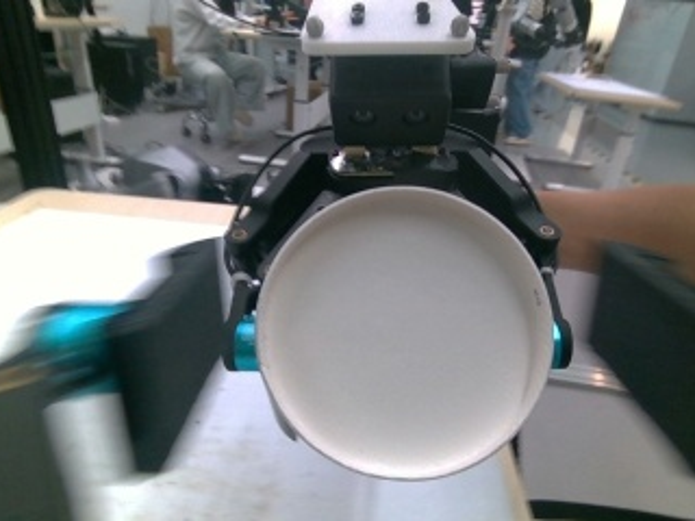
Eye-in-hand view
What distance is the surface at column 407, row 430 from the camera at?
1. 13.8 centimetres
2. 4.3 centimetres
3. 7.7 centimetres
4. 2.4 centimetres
3.
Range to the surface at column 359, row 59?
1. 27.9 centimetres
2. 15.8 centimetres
2.
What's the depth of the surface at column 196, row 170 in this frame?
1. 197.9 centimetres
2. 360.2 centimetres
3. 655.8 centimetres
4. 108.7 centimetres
1.
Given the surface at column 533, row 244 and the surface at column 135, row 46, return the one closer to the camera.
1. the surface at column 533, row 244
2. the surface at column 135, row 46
1.
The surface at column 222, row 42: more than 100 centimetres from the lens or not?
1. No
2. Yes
2.
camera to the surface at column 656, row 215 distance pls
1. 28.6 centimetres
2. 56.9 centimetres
1.
